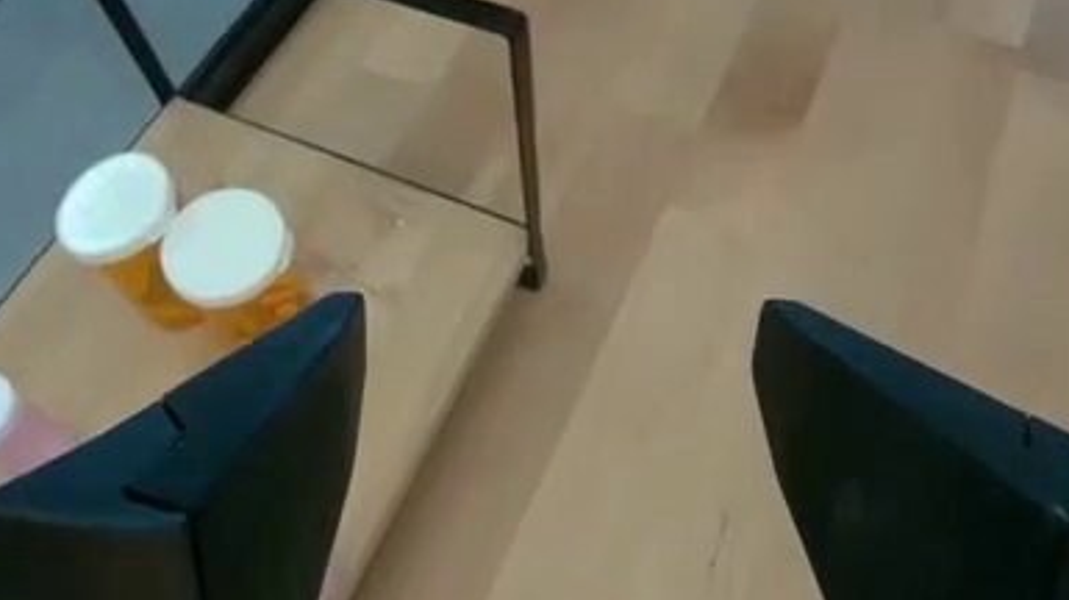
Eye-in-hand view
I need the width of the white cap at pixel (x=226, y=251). The real-world width of the white cap at pixel (x=226, y=251) is close to 44 mm.
